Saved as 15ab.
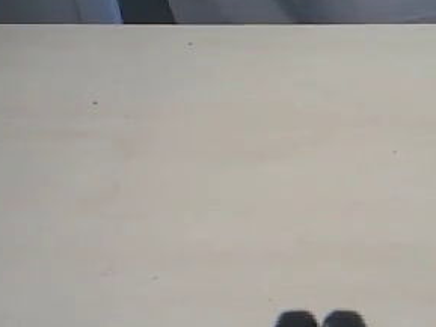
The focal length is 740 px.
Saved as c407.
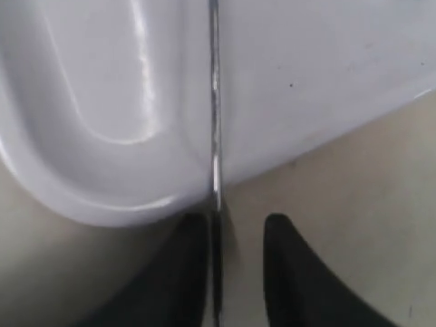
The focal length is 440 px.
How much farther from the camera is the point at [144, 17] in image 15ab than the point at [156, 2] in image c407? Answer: 34.6 in
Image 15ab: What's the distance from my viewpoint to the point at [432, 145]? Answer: 19.0 in
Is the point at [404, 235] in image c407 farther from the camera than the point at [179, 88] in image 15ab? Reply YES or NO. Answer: NO
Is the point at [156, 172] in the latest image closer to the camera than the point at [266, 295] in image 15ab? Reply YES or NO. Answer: YES
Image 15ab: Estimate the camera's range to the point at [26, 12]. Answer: 41.1 in
